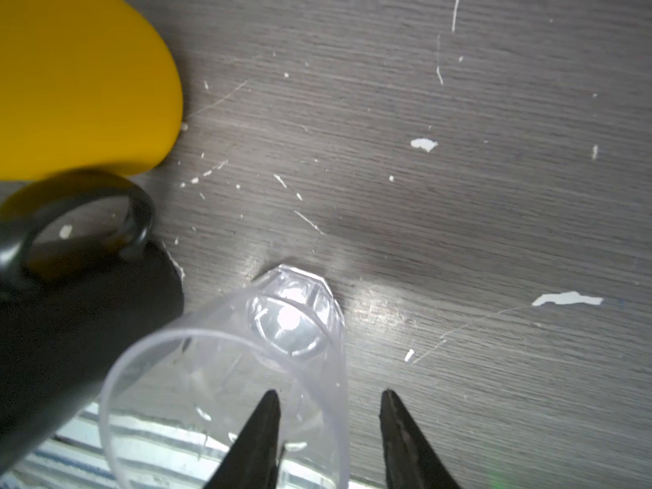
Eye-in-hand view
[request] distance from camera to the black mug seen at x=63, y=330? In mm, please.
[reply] 115 mm.
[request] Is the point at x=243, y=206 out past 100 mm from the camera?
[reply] Yes.
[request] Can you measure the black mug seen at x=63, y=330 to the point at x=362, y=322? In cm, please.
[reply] 14.1 cm.
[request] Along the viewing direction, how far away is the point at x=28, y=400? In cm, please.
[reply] 10.3 cm.
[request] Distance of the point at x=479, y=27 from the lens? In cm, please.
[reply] 12.7 cm.
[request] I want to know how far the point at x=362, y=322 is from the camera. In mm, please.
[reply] 167 mm.
